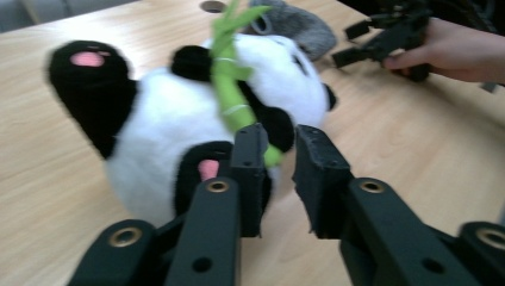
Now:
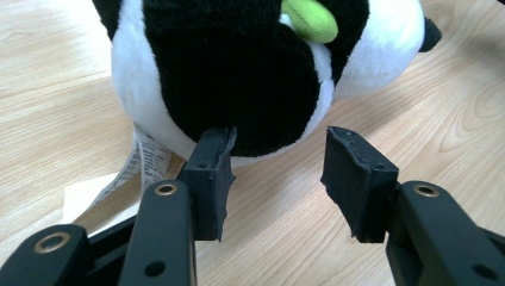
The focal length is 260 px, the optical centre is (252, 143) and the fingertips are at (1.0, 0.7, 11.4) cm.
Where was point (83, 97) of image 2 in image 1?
[68, 170]
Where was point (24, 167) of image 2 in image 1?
[23, 234]
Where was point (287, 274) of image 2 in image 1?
out of view
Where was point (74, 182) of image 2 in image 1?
[64, 240]
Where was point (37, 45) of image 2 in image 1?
[30, 132]
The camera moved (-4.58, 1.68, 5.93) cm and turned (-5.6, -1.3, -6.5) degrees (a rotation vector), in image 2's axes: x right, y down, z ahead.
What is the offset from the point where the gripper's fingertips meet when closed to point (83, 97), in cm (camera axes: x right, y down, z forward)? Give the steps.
Match in image 1: (68, 170)
Lens distortion: small
Without the rotation = (68, 170) rotated by (5.6, 1.3, 6.5) degrees = (77, 124)
Shift in y = 124 - 97 = 27 px
Pixels from centre = 124 - 143 = -19 px
Depth = (focal length * move down - pixels from centre * move ahead) / shift = (260 * 1.68 - (-19) * 5.93) / 27 = (436.8 - (-112.67)) / 27 = 549.47 / 27 = 20.4 cm
Right of the camera ≈ -13.4 cm
Down from the camera ≈ -3.7 cm
From the fingertips = (right, down, depth) - fingertips = (-13.4, -3.7, 20.4) - (1.0, 0.7, 11.4) = (-14.4, -4.4, 9.0) cm
If I closed now, would that point be between the fingertips? no
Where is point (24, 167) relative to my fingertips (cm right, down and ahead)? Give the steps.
Match in image 1: (23, 234)
Lens distortion: small, but the shift is too small to rely on once the turn is undone
Estimated depth ≈ 16.3 cm
Right of the camera ≈ -14.5 cm
Down from the camera ≈ 1.5 cm
From the fingertips = (right, down, depth) - fingertips = (-14.5, 1.5, 16.3) - (1.0, 0.7, 11.4) = (-15.5, 0.8, 4.9) cm
If I closed now, would that point be between the fingertips? no
